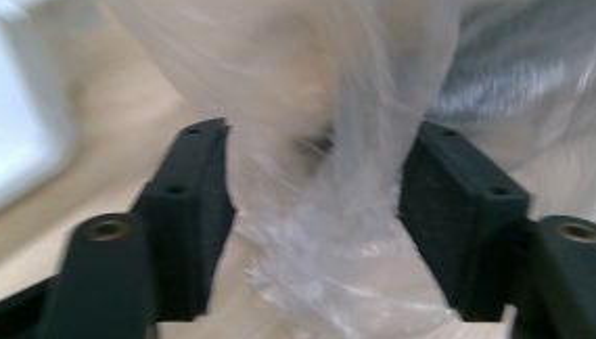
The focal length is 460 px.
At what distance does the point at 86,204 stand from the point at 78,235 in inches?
5.13

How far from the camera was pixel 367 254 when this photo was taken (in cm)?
19.0

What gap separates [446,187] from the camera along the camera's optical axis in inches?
3.49

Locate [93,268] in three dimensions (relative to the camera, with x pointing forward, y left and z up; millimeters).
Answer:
(64, 29, -14)

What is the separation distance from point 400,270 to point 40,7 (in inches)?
6.44

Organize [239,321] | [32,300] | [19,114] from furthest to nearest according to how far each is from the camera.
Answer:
[19,114], [239,321], [32,300]

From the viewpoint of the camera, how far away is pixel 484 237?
0.079 metres

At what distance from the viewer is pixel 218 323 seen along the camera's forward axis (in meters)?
0.177

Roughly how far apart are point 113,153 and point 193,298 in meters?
0.139

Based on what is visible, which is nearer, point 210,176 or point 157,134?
point 210,176

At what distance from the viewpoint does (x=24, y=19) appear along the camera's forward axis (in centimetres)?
13.2

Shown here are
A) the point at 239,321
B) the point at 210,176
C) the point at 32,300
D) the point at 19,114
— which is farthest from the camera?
the point at 19,114

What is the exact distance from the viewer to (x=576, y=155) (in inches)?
8.99

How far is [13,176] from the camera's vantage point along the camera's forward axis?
0.187 metres

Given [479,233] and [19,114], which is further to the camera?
[19,114]

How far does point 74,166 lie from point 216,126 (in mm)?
120

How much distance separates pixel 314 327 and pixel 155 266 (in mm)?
116

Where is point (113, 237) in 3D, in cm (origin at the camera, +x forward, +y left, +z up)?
(7.1, 2.9, -1.1)

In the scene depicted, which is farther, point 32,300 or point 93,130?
point 93,130

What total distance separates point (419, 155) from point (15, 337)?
0.082 m

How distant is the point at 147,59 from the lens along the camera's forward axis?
0.747 ft

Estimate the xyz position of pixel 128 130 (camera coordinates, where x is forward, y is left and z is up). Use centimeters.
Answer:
(20.8, 7.9, 1.8)

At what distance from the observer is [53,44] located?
15.2 cm
